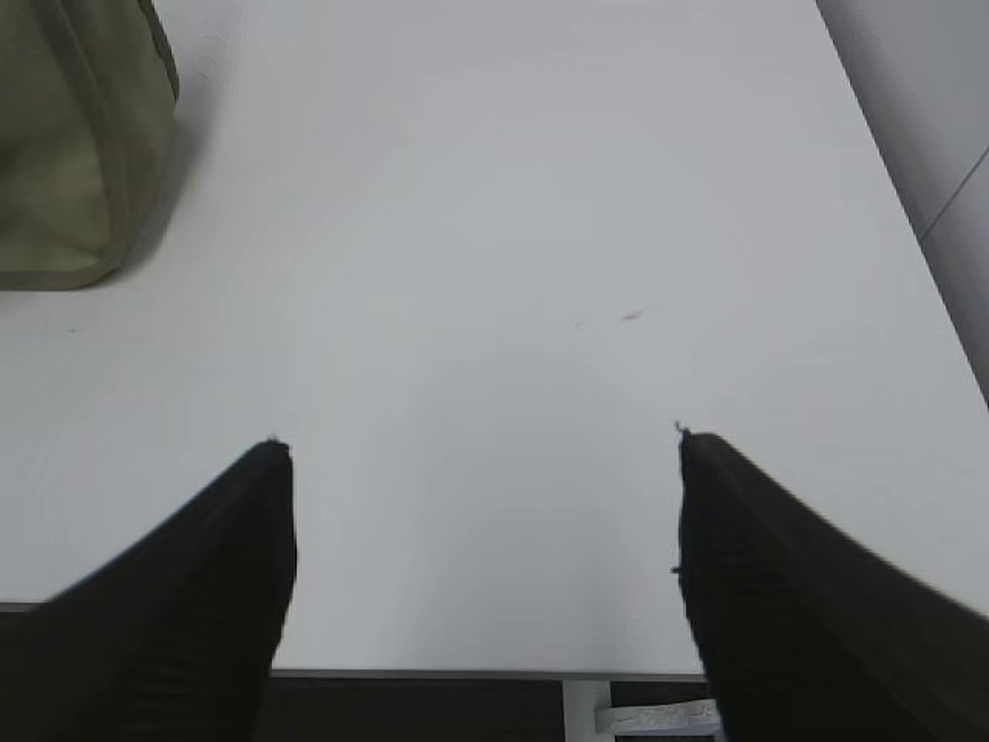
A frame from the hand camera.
Is 580 millimetres more than the distance from the fingertips to the bag near (70, 139)? (yes/no)

yes

